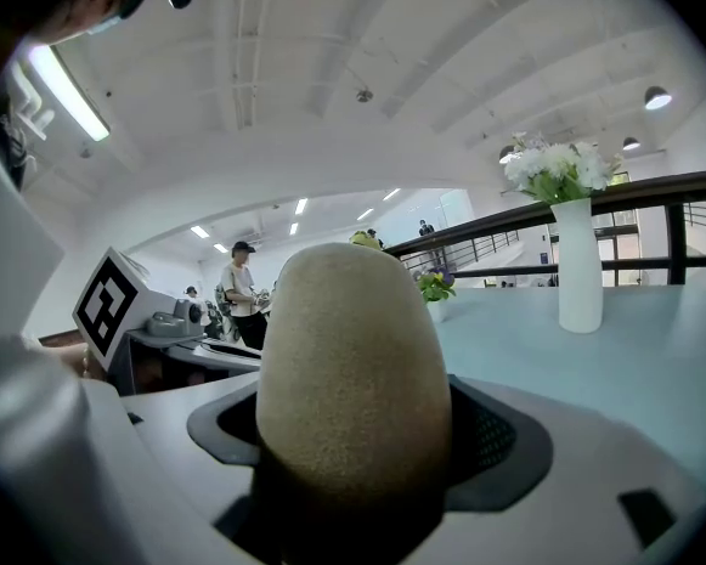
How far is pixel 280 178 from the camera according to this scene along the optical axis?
2.299m

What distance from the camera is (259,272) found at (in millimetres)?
4879

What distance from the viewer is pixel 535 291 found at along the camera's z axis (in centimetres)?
40.5

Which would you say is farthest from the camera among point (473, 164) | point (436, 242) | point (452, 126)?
point (473, 164)

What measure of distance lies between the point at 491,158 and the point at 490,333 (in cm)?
536.5

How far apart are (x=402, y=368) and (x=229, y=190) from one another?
9.364 ft

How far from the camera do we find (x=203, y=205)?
191.7 centimetres

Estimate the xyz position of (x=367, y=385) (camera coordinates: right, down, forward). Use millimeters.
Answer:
(6, 42, 69)

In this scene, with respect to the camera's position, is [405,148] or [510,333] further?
[405,148]

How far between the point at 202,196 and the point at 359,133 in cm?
260.7

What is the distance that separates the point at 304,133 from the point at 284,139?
32.4 centimetres

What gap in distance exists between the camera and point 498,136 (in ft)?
8.587

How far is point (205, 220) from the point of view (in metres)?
2.001

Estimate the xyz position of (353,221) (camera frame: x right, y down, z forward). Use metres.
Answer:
(-0.010, -1.817, 5.345)

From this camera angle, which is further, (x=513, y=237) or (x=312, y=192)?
(x=513, y=237)

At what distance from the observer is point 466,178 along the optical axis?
3700mm

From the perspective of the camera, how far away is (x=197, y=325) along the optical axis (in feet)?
0.461

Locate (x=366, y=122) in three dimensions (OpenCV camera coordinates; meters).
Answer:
(0.198, -2.853, 2.667)

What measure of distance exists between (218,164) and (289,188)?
106.9 centimetres

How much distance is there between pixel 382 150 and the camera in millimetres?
2861

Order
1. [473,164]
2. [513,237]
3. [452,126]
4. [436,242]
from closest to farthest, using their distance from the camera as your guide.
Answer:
[436,242] → [452,126] → [473,164] → [513,237]

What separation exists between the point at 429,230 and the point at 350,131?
3343 mm

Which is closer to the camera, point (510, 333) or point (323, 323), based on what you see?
point (323, 323)
